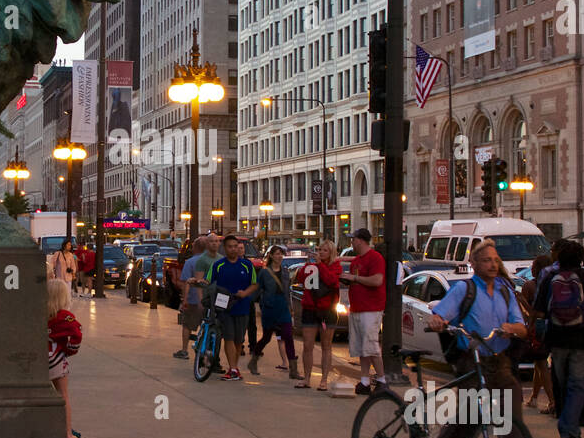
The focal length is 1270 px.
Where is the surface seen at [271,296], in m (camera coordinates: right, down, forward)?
(-0.29, 1.09, 17.93)

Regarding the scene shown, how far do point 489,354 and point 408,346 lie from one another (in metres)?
10.6

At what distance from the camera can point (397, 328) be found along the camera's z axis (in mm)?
16500

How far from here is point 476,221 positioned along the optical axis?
30794 millimetres

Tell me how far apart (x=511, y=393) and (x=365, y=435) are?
1252mm

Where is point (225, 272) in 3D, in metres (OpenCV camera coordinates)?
(-0.89, 0.72, 17.01)

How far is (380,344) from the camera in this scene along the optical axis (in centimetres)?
1738

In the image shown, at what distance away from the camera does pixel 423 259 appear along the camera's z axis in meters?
31.4

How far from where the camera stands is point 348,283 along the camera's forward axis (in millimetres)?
16220

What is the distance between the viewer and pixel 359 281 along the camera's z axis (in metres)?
15.7

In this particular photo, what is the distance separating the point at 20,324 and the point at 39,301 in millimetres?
230

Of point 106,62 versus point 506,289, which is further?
point 106,62

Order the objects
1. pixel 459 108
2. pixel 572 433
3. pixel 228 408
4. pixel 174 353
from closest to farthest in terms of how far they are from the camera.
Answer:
pixel 572 433
pixel 228 408
pixel 174 353
pixel 459 108

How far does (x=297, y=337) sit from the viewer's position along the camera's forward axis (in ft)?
91.5

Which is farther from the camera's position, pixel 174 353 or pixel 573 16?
pixel 573 16

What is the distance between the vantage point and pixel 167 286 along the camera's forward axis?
35.2 metres

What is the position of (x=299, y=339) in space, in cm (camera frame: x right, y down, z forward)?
(15, 257, 2733)

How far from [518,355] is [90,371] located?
8.02 metres

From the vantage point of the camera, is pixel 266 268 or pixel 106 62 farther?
pixel 106 62

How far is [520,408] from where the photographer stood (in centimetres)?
894

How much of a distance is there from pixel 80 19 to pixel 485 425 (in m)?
4.51

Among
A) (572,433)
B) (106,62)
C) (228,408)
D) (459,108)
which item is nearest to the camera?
(572,433)

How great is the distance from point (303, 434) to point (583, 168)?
53.9m
